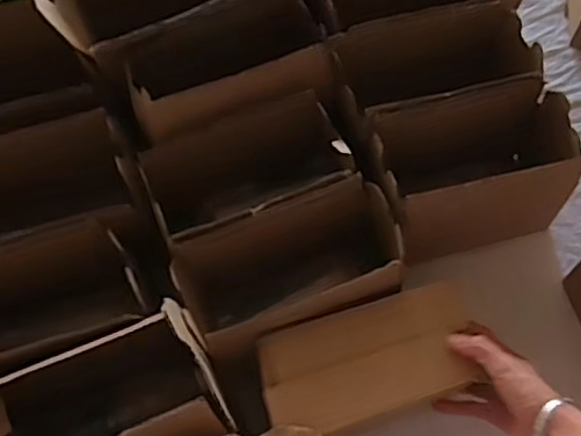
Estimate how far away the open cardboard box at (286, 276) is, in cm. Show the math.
Endpoints: (184, 305), (396, 223)
Actual size ≈ 23.3 cm
Size in pixels = √((396 - 184)² + (305 - 223)²) = 227 px
Focal length ≈ 690 px
Distance from the camera = focal length · actual size / size in pixels = 690 · 23.3 / 227 = 70.8 cm
